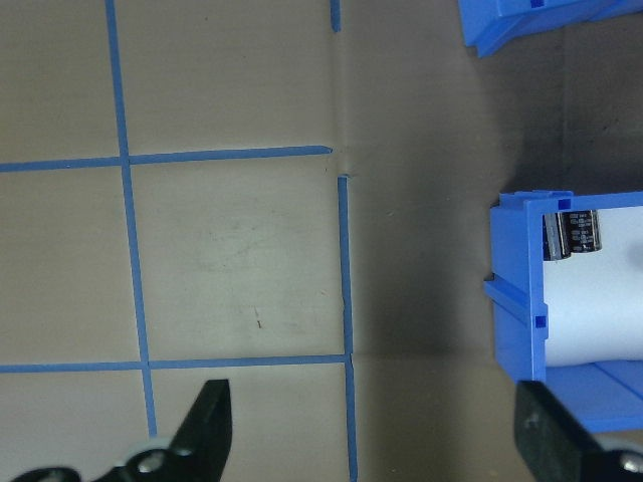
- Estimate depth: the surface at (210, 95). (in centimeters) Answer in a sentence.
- In this image, the depth of the surface at (210, 95) is roughly 50.3 cm.
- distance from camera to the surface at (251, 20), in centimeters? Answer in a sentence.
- The surface at (251, 20) sits 49.1 cm from the camera.
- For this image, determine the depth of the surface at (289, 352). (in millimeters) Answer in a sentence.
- From where the picture was taken, the surface at (289, 352) is about 538 mm away.
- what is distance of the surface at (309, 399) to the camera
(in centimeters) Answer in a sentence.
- Measured from the camera, the surface at (309, 399) is 54.4 cm away.
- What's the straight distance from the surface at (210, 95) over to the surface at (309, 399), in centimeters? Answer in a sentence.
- Measured in 3D, the distance from the surface at (210, 95) to the surface at (309, 399) is 36.1 cm.
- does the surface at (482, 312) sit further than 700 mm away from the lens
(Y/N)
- N.
